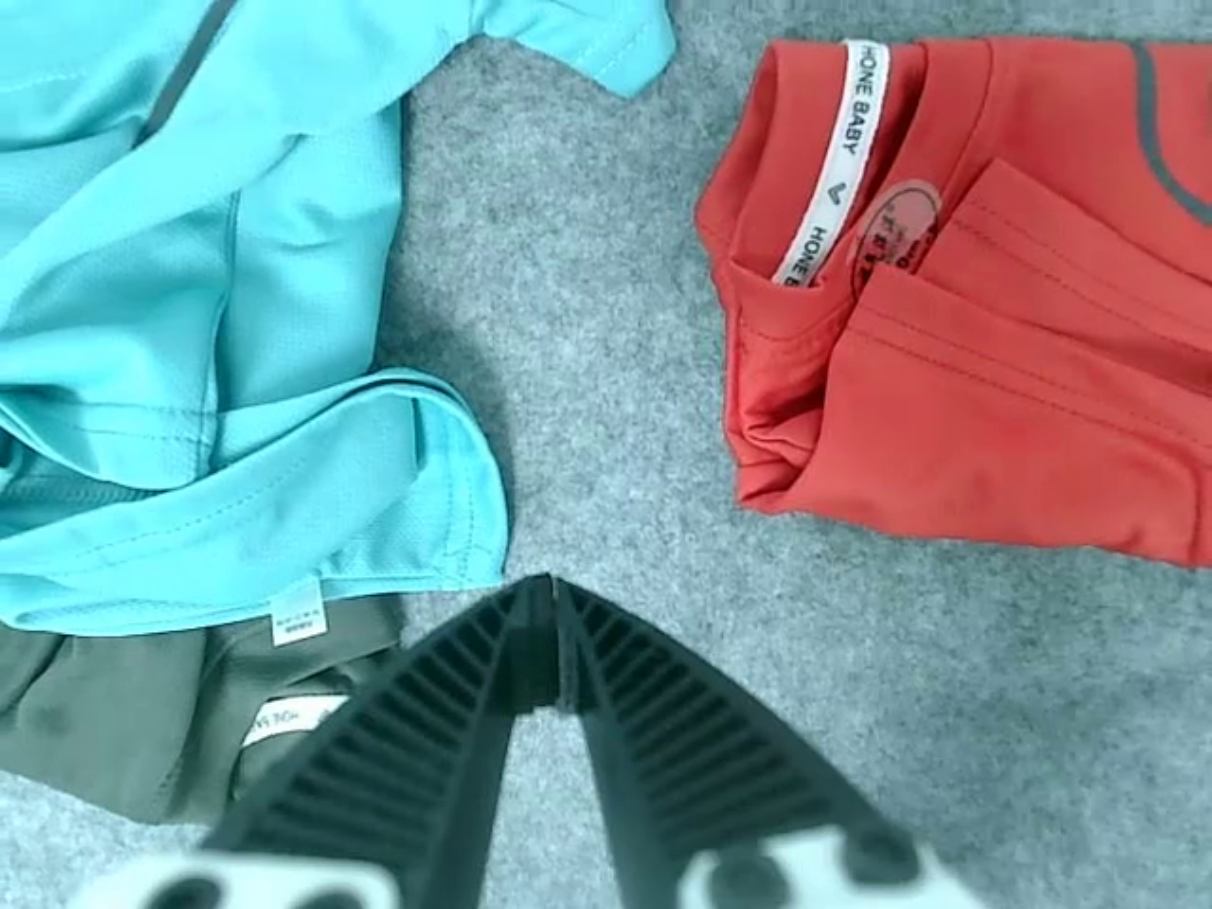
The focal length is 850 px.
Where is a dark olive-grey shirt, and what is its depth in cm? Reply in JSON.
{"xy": [116, 711], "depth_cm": 23.4}
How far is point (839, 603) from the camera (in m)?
0.256
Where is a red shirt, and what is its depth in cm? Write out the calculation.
Pixel: (1025, 379)
Edge pixels: (953, 40), (953, 538)
Apparent size = 538 - 40 = 498 px
True size ≈ 13.0 cm
Distance from the camera = focal length · true size / apparent size = 850 · 13.0 / 498 = 22.2 cm
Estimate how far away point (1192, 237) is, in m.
0.233
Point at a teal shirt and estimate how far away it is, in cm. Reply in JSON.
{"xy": [190, 285], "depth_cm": 21.9}
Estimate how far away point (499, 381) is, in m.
0.250
